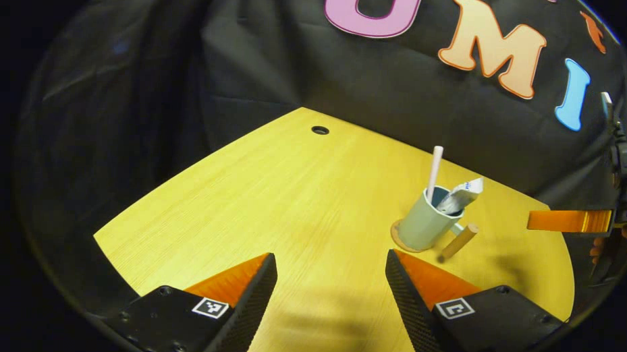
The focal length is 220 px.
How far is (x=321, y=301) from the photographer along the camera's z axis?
10.00 inches

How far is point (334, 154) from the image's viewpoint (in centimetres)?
55.8

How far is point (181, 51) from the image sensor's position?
523 mm

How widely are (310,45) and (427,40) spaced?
1.173 feet

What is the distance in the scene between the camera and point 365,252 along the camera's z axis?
336 mm

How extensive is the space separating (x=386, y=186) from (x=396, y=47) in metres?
0.448

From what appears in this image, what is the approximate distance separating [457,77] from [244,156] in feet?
2.073

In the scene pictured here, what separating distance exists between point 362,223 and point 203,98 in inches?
30.60

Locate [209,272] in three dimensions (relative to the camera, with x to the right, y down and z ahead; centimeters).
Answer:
(-15.0, 15.5, 25.3)

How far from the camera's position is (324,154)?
0.549 metres

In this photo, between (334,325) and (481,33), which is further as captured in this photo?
(481,33)

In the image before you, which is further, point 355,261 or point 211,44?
point 211,44

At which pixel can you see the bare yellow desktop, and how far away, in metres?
(280,202), 0.398 metres

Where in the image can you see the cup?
(425, 226)

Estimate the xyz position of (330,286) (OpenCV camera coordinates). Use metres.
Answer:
(0.020, 0.183, 0.276)

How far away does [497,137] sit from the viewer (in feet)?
1.649

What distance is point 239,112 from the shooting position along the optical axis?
73.8 cm

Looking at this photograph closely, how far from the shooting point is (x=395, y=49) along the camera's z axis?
48.3 centimetres

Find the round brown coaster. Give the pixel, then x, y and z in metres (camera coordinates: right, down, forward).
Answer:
(397,240), at (0.152, 0.137, 0.362)

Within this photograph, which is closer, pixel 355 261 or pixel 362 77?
pixel 355 261
